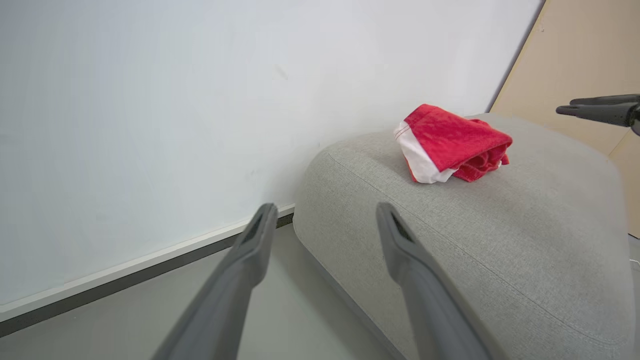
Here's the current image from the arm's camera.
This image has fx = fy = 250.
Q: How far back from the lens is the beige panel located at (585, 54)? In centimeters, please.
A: About 95.0 cm from the camera.
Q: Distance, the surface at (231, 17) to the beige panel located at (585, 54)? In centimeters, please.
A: approx 141.2 cm
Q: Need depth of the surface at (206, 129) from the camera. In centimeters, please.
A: Around 45.5 cm.
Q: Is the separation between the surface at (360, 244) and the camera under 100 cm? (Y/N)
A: Y
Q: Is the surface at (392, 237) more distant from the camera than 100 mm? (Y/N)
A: N
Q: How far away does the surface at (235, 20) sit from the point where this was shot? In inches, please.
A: I'd say 15.4 in.
